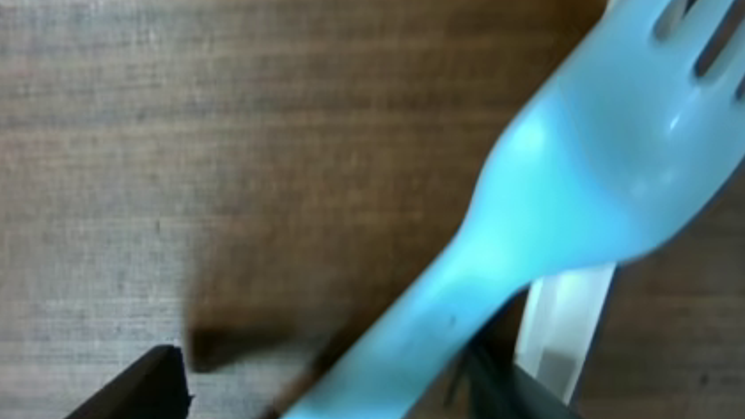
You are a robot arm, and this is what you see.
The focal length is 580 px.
Operator: Exercise: find the lateral displacement from the fingertips to the white plastic utensil @ column 627, row 141. (Unit: cm)
Robot: right: 3.8cm
Operator: From the end effector's own viewpoint, up or down to point at the white plastic utensil @ column 627, row 141?
Robot: up
